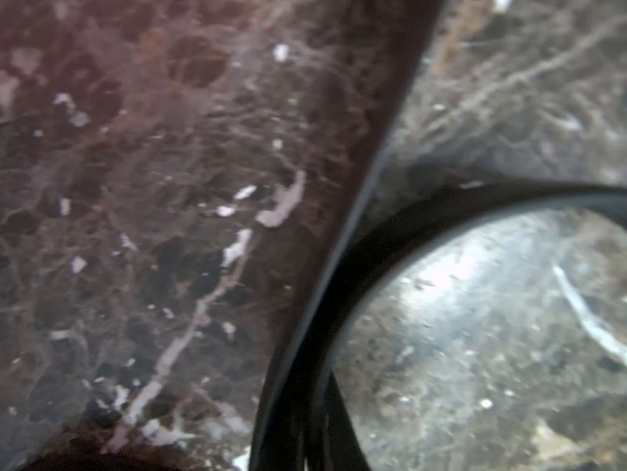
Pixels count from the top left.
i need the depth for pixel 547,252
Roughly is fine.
About 9 cm.
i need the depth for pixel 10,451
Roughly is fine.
About 11 cm.
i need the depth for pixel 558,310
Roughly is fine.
About 9 cm.
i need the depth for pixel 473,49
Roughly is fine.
About 8 cm.
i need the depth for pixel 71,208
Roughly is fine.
About 9 cm.
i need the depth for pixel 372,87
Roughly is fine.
About 8 cm.
